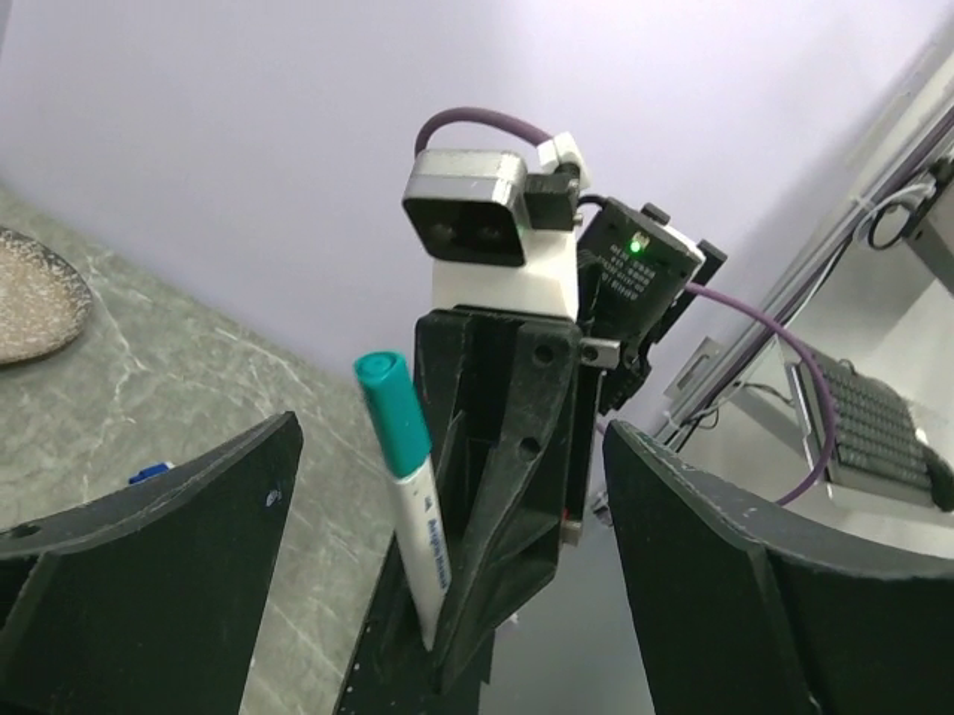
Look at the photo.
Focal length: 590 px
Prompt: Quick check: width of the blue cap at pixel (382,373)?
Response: 12 mm.

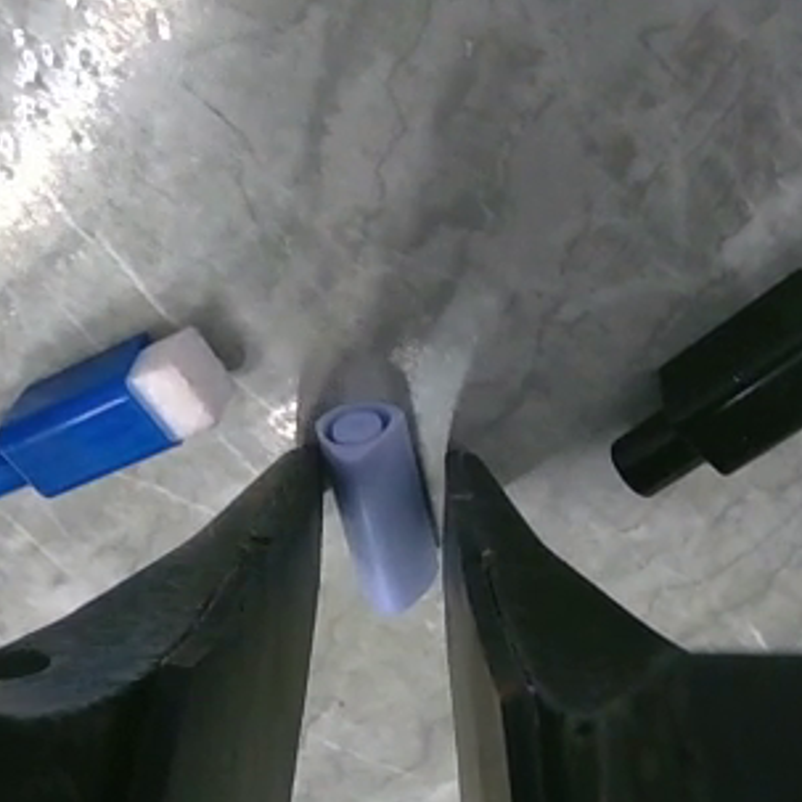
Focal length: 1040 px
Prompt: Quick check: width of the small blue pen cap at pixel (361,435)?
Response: 12 mm.

